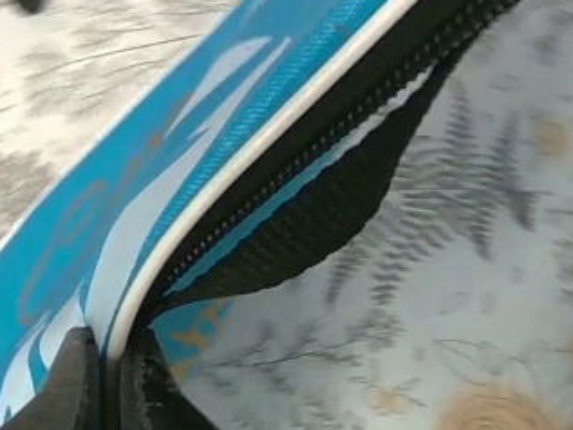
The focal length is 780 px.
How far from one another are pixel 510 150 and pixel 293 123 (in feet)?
0.798

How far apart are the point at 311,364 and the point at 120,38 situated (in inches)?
7.96

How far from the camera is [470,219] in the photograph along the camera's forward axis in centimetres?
33.8

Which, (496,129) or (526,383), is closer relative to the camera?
(526,383)

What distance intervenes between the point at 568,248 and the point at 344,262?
0.280 feet

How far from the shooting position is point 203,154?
12.2cm

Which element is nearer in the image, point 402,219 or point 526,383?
point 526,383

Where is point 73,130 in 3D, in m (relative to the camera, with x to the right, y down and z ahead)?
(-0.117, -0.046, 0.418)

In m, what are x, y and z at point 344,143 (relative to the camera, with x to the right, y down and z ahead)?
(0.008, -0.010, 0.116)

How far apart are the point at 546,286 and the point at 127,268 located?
0.236m

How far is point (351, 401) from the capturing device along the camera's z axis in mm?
340

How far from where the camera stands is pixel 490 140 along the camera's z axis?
34.2 centimetres

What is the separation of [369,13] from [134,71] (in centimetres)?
32.1

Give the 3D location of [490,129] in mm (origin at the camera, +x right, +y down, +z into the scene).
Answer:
(80, -34, 343)

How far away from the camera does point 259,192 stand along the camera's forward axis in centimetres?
11.7

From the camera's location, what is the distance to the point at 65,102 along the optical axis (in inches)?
16.69

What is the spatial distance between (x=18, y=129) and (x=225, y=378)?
0.191 meters

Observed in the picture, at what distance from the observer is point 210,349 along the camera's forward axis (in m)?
0.365

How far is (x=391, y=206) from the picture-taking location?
350 mm

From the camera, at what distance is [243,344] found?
0.361 meters
